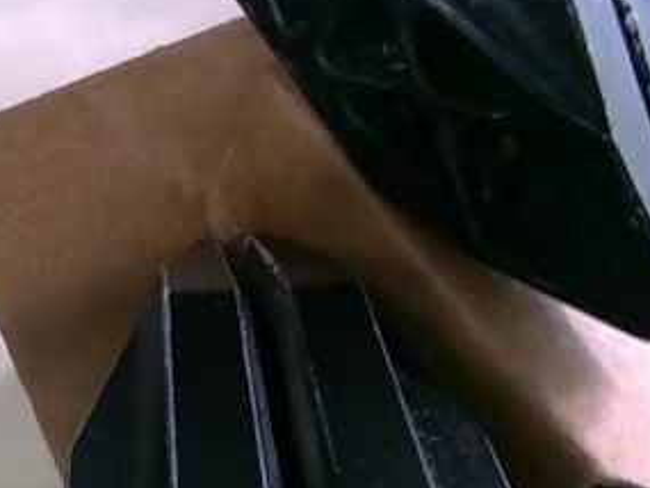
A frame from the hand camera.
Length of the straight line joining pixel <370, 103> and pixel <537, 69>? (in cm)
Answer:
1.7 cm
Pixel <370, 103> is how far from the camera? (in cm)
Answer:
8.8 cm
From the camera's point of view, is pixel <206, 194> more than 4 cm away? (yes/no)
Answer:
yes
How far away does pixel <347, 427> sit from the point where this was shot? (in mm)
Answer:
67 mm
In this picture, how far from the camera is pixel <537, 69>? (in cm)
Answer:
7.7 cm
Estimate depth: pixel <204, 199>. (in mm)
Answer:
107 mm
